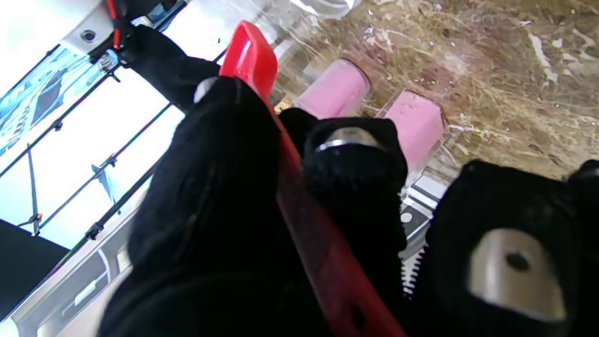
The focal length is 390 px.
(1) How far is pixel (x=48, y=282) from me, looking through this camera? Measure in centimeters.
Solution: 101
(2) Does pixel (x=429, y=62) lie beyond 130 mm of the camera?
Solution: Yes.
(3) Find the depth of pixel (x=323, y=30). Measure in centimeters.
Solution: 40
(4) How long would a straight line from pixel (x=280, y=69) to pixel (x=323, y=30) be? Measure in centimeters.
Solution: 24
